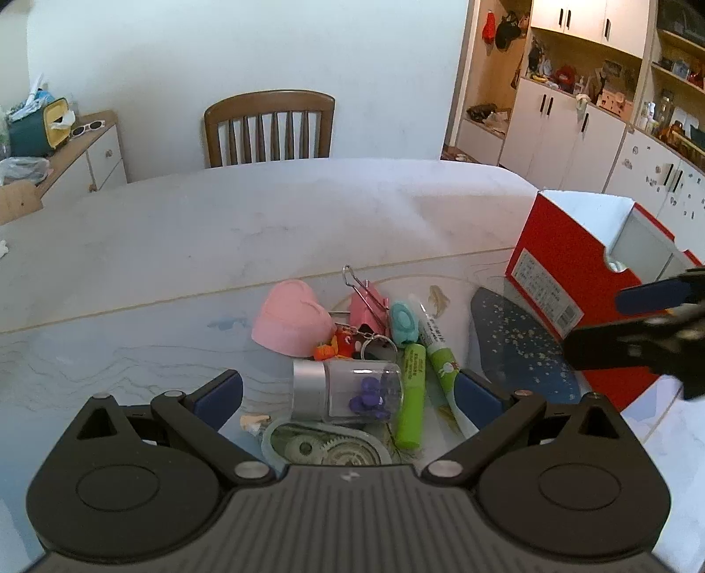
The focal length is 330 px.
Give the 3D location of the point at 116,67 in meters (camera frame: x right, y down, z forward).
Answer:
(-0.741, -0.726, 0.659)

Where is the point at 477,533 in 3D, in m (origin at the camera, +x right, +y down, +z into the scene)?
(0.021, 0.039, 0.040)

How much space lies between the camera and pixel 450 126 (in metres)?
2.716

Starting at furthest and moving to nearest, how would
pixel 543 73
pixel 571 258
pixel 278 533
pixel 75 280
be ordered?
pixel 543 73
pixel 75 280
pixel 571 258
pixel 278 533

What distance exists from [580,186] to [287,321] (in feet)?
7.378

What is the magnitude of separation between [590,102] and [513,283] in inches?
85.51

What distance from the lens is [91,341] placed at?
0.747 ft

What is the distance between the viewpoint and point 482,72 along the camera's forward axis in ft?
7.575

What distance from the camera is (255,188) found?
43.6 centimetres

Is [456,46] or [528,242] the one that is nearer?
[528,242]

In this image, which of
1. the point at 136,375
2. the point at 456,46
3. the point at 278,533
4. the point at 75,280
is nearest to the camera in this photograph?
the point at 278,533

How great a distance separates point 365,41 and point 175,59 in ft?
2.099

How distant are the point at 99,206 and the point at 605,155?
7.614ft

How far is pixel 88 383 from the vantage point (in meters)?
0.199

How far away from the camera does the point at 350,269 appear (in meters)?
0.326

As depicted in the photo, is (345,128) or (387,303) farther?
(345,128)

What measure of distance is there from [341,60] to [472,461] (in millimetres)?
1207

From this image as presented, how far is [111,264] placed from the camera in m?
0.302

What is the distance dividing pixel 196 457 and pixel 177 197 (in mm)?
441

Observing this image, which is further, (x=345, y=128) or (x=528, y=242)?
(x=345, y=128)

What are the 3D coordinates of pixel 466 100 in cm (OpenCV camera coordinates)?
(108.0, -178.8, 251.4)

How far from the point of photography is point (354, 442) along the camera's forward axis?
7.34 inches

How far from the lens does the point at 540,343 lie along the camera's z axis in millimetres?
277
